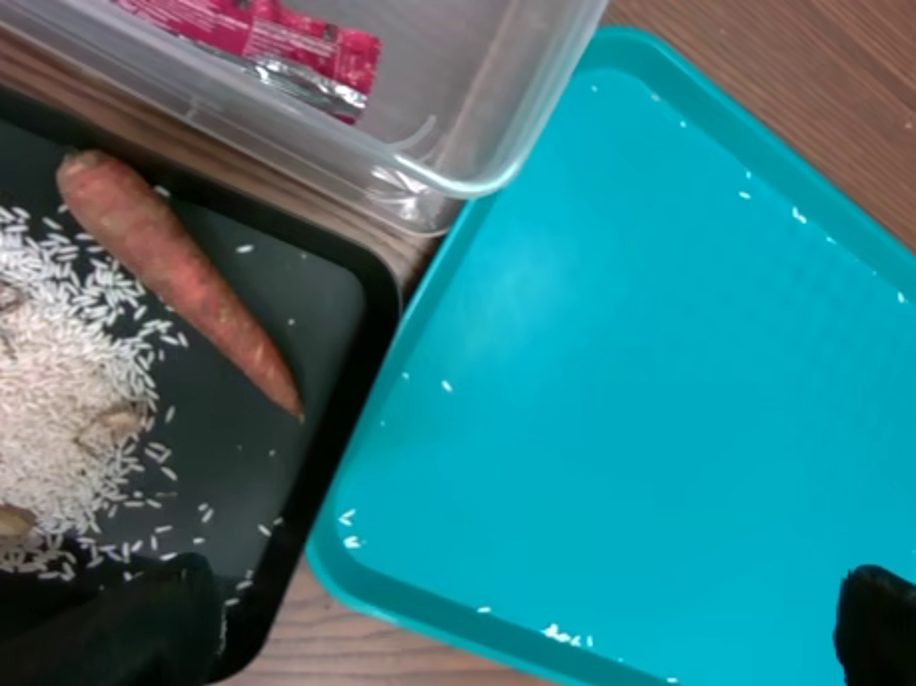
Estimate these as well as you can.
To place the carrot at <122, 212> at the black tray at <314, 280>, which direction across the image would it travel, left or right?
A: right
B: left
A
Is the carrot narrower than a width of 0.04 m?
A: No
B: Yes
B
